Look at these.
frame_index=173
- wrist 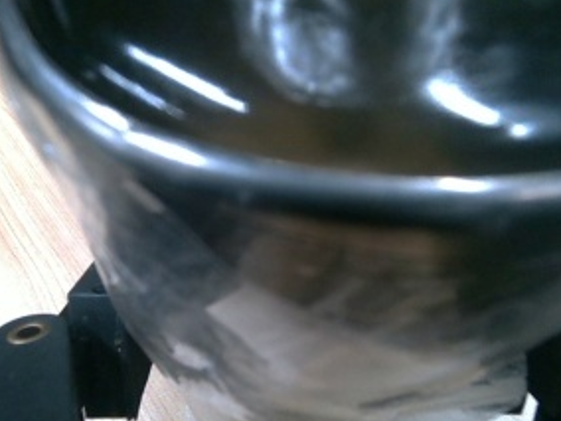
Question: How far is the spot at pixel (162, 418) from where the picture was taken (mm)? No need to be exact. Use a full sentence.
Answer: From the lens, the spot at pixel (162, 418) is about 157 mm away.

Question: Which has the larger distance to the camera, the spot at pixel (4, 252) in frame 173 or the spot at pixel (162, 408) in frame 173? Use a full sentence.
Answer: Comparing the spot at pixel (4, 252) in frame 173 with the spot at pixel (162, 408) in frame 173, the object at greater depth is the spot at pixel (4, 252) in frame 173.

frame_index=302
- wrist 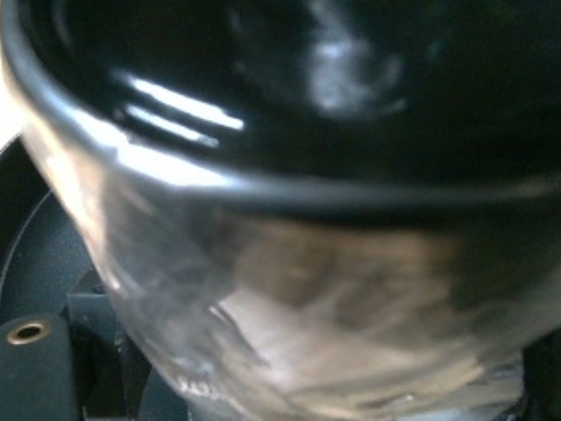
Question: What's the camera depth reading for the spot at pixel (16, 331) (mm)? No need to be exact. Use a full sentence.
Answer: The photo places the spot at pixel (16, 331) at a depth of 62 mm.

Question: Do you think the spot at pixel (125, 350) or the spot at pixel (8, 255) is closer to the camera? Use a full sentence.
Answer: In the comparison between the spot at pixel (125, 350) and the spot at pixel (8, 255), the closer to the camera is the spot at pixel (125, 350).

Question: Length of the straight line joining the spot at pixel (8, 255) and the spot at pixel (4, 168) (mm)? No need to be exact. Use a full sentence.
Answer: The spot at pixel (8, 255) and the spot at pixel (4, 168) are 43 mm apart.

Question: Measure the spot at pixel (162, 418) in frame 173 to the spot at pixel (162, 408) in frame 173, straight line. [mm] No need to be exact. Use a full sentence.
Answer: In the real scene, the spot at pixel (162, 418) in frame 173 and the spot at pixel (162, 408) in frame 173 are separated by 3 mm, point to point.

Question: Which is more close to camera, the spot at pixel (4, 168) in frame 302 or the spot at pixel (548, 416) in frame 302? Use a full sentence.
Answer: In the depth comparison of the spot at pixel (4, 168) in frame 302 and the spot at pixel (548, 416) in frame 302, the closer one is the spot at pixel (548, 416) in frame 302.

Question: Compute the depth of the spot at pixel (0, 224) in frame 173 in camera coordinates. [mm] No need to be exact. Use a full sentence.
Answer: The distance from the camera to the spot at pixel (0, 224) in frame 173 is 201 mm.

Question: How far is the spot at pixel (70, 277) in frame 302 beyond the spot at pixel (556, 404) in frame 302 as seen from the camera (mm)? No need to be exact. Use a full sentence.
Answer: Taking the spot at pixel (556, 404) in frame 302 as the reference, the spot at pixel (70, 277) in frame 302 is farther away by 126 mm.

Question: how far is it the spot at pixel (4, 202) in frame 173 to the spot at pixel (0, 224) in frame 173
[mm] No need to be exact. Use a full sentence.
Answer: In the real scene, the spot at pixel (4, 202) in frame 173 and the spot at pixel (0, 224) in frame 173 are separated by 13 mm, point to point.

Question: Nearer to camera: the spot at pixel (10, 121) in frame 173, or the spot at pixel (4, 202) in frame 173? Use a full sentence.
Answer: Of the spot at pixel (10, 121) in frame 173 and the spot at pixel (4, 202) in frame 173, the one in front from the camera's view is the spot at pixel (4, 202) in frame 173.

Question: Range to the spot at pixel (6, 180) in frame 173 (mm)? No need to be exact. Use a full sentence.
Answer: Looking through the camera, the spot at pixel (6, 180) in frame 173 is about 217 mm away.

